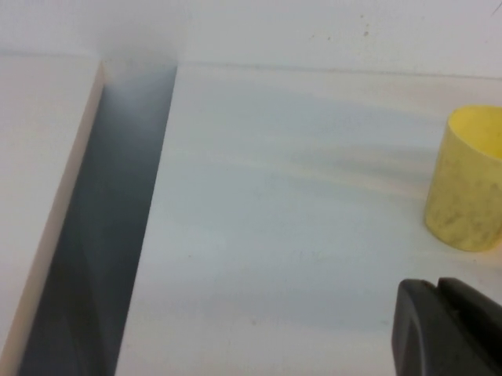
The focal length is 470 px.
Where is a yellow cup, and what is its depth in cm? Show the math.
Position in the image: (468, 178)
Endpoints: (463, 106), (463, 250)
Apparent span = 250 − 106 = 144 px
Actual span ≈ 10.3 cm
Distance = focal length × actual span / apparent span = 470 × 10.3 / 144 = 33.6 cm
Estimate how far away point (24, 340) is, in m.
0.294
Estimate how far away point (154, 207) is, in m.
0.362
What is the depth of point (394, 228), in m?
0.366
